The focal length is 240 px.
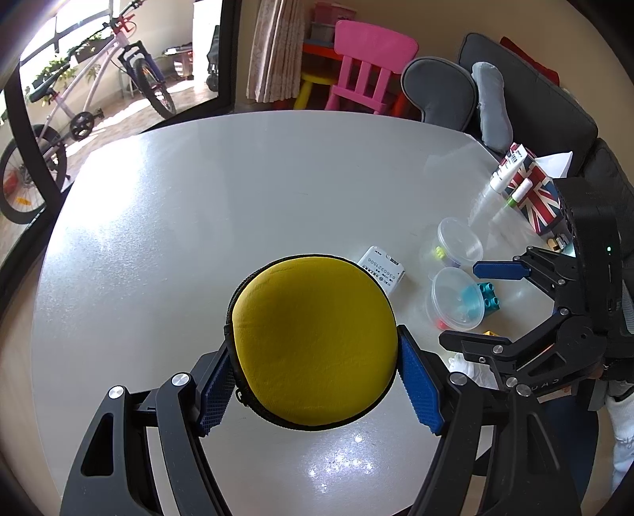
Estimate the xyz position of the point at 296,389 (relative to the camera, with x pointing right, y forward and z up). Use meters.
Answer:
(-0.009, 0.080, -0.043)

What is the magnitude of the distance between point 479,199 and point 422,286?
0.777ft

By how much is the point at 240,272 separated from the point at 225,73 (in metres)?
1.390

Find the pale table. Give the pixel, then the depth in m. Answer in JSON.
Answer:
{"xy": [206, 206], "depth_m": 0.221}

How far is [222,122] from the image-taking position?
1.031 ft

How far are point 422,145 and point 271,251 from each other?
0.357 metres

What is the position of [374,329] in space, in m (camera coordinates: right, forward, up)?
(0.022, 0.097, -0.025)

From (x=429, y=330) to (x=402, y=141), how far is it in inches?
12.91

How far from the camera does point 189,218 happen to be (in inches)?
8.30

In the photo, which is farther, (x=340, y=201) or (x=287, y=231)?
(x=340, y=201)

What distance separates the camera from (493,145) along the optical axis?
50.5 centimetres

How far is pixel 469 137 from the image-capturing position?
496mm

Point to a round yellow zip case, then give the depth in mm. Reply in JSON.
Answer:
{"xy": [313, 341], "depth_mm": 88}

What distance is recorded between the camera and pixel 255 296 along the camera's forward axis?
89 mm

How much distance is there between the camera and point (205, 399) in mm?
65

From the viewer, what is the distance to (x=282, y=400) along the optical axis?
7.8cm

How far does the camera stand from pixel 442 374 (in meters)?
0.075

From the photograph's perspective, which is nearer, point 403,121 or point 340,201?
point 340,201

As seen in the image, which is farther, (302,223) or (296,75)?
(296,75)
